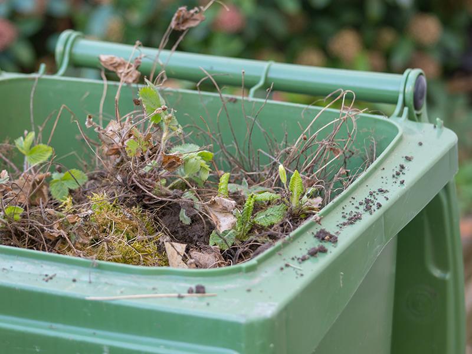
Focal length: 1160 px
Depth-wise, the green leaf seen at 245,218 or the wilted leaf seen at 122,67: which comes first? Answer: It looks like the green leaf is nearer.
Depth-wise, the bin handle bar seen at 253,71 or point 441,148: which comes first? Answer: It looks like point 441,148 is nearer.
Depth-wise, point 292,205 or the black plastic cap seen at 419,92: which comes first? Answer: It looks like point 292,205 is nearer.
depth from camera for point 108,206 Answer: About 125.3 centimetres.
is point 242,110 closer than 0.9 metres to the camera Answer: no
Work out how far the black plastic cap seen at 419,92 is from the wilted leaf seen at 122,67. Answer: Looks like 38.3 centimetres.
